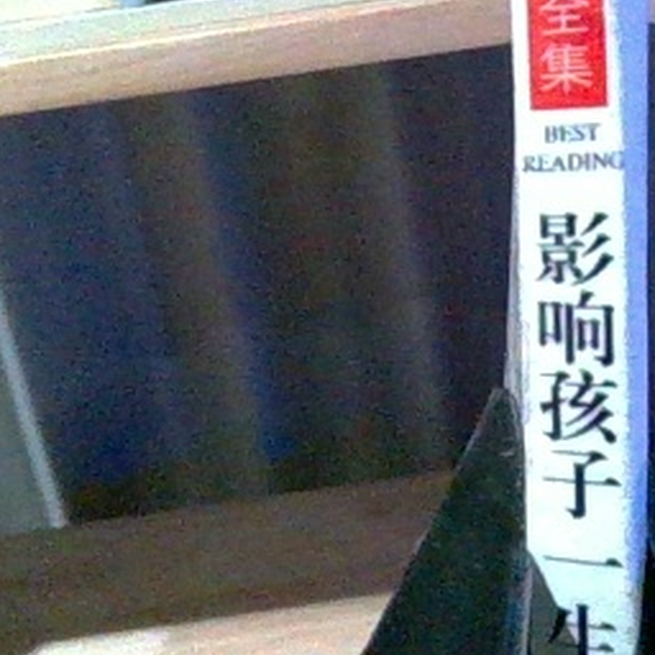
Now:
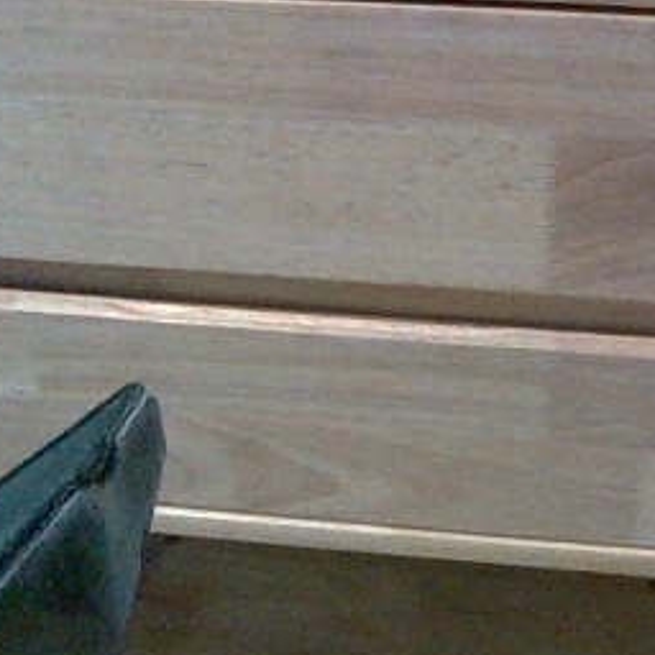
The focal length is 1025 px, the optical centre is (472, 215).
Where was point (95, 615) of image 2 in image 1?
on the gripper
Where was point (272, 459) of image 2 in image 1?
out of view
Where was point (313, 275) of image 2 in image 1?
out of view
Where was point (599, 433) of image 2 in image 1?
out of view
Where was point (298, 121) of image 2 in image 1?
out of view
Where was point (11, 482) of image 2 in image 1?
on the gripper
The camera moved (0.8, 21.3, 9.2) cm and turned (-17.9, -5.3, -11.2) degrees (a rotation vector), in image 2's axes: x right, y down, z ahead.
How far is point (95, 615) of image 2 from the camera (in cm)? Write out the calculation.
Match in image 1: it moves with the camera, so can't triangulate
Depth ≈ 8.8 cm
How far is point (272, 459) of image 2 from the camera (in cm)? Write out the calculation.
Match in image 1: out of view, so can't triangulate
Depth ≈ 52.3 cm
